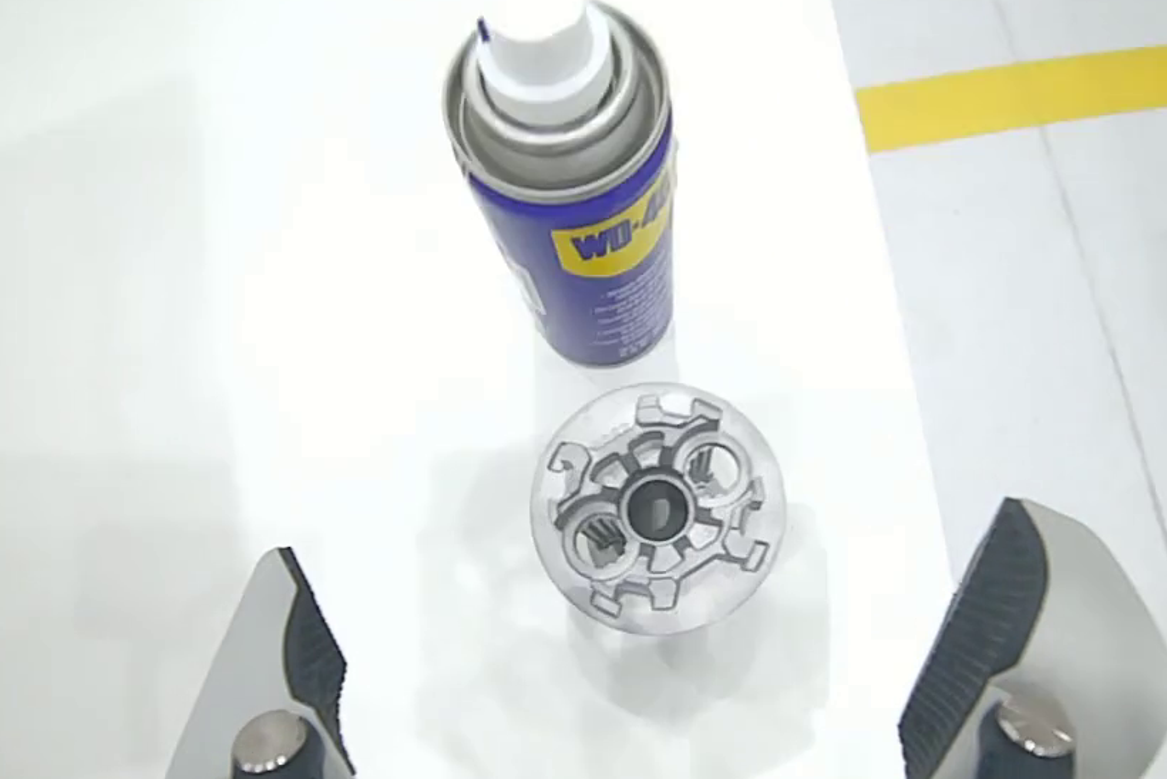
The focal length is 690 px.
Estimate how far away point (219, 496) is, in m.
0.219
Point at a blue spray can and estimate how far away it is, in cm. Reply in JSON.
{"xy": [558, 90], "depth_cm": 11.8}
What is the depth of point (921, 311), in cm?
85.5
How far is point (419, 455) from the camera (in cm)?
21.8
